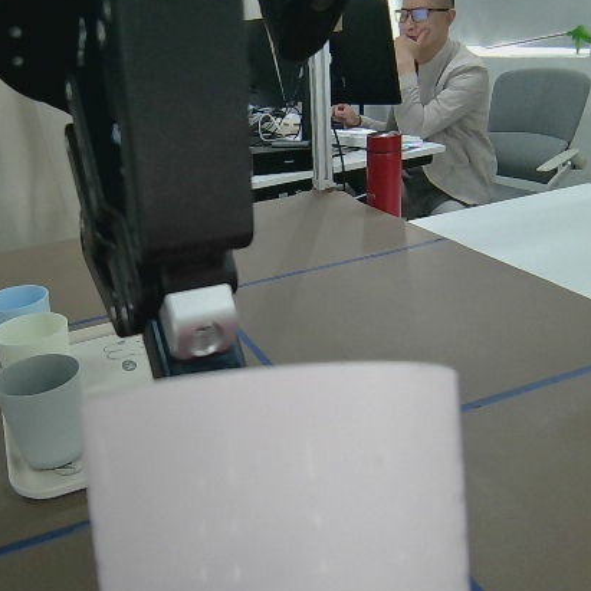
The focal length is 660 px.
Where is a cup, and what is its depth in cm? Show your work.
Pixel: (51, 423)
Opposite edges: (29, 359), (66, 461)
Size in pixels = sqrt((66 - 29)^2 + (461 - 359)^2) = 109 px
True size ≈ 9.8 cm
Distance from the camera = focal length * true size / size in pixels = 660 * 9.8 / 109 = 59.3 cm
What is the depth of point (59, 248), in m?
1.204
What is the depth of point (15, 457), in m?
0.606
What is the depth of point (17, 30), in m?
0.214
